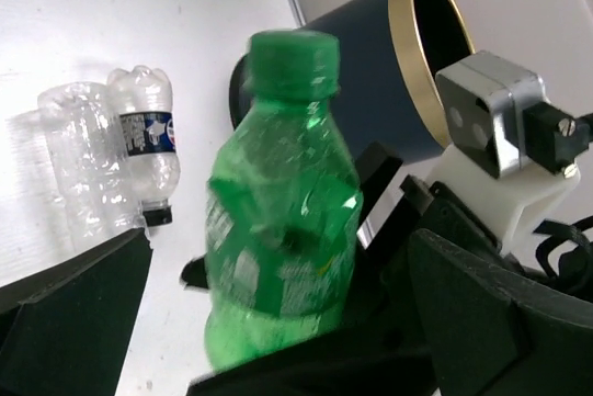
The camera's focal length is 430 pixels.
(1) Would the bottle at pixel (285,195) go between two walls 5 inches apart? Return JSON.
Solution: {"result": true}
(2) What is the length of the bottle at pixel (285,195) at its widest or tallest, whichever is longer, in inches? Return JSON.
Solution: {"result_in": 4.6}
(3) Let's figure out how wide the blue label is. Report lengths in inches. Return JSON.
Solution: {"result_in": 1.8}
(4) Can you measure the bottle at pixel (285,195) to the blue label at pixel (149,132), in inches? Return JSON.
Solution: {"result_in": 11.7}
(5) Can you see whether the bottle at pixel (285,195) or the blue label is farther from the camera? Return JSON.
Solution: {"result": "blue label"}
